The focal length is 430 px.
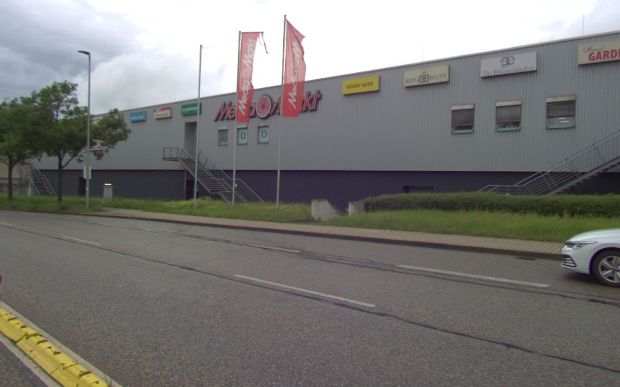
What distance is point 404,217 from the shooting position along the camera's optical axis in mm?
17155

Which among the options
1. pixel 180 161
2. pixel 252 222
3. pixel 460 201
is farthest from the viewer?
pixel 180 161

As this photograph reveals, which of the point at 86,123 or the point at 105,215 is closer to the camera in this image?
the point at 105,215

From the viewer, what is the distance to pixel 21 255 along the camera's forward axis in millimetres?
9722

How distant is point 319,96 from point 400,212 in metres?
16.1

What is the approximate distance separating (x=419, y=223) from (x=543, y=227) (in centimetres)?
407

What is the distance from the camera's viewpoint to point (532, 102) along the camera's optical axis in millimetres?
23558

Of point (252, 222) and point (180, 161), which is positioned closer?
point (252, 222)

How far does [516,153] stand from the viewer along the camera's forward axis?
2414 centimetres

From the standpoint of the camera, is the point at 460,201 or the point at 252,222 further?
the point at 252,222

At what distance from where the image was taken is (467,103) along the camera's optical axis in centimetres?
2580

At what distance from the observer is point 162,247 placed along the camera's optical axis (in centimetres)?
1169

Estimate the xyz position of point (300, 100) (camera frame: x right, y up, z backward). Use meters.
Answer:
(-0.47, 4.50, -20.90)

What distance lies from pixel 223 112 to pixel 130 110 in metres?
17.1

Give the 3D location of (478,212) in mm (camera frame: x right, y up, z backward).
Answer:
(6687, -727, -16851)

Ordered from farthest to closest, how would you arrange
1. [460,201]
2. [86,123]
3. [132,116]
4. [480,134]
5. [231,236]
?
[132,116], [86,123], [480,134], [460,201], [231,236]

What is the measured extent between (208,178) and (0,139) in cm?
1684

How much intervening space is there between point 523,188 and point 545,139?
9.55ft

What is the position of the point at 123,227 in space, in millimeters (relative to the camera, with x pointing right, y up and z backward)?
(-8072, -1428, -18567)

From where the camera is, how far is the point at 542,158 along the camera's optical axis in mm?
23308

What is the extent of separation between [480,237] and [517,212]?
3.93 metres

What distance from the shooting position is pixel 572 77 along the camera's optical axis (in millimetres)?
22337

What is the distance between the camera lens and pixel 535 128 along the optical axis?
23.5 meters
